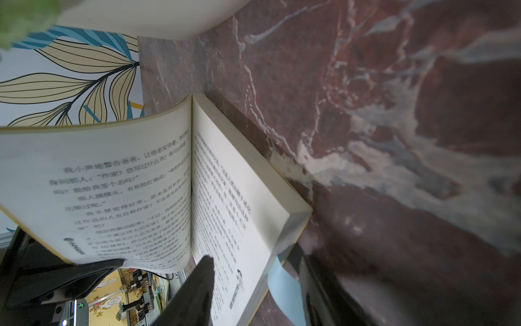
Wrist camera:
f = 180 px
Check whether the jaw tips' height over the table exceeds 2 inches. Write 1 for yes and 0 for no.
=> 0.
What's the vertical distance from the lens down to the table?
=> 2.7 inches.
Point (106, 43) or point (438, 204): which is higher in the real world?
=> Point (106, 43).
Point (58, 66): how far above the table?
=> 6.6 inches.
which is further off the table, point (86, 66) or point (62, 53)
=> Point (62, 53).
